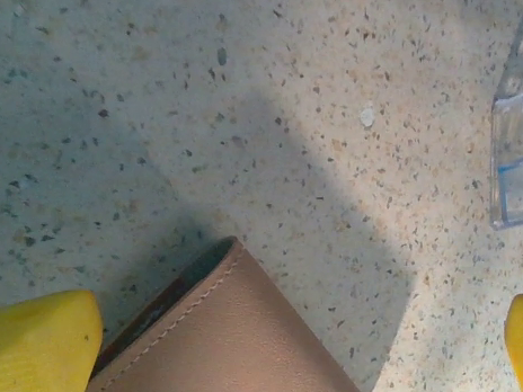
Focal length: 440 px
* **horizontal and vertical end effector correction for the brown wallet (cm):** left 2.0, down 3.9
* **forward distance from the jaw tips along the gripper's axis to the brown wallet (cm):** 2.0
